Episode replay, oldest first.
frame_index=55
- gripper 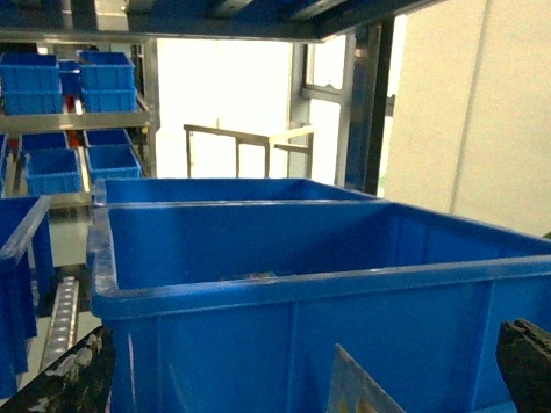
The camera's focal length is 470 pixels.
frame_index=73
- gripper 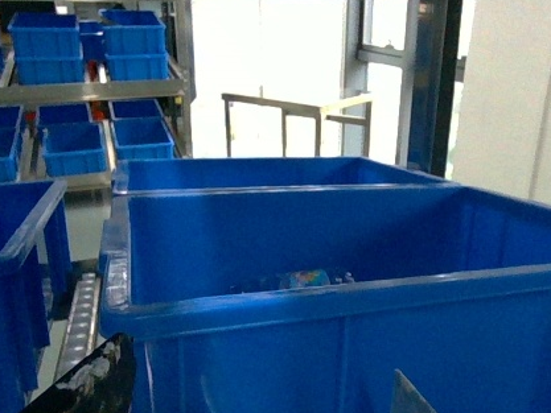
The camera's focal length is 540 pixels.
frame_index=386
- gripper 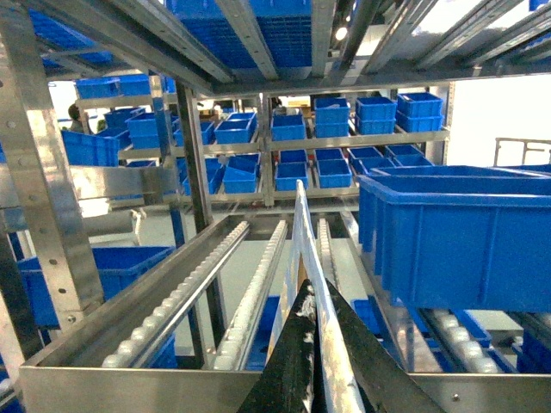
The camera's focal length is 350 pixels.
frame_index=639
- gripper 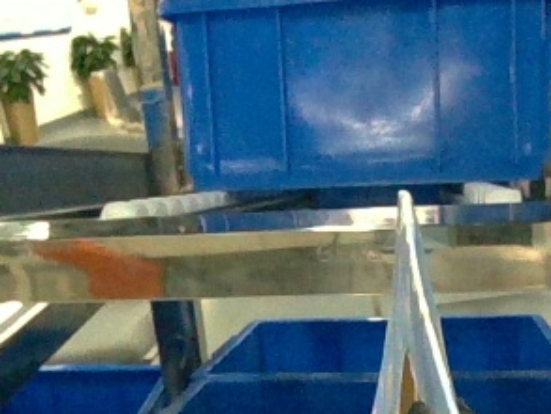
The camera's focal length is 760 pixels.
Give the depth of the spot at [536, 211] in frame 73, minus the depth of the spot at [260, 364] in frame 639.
-59.2 cm
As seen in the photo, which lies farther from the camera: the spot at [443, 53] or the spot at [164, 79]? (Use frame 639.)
the spot at [164, 79]
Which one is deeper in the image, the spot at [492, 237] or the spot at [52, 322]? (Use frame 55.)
the spot at [52, 322]
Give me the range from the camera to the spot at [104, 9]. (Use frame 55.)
around 78.9 cm
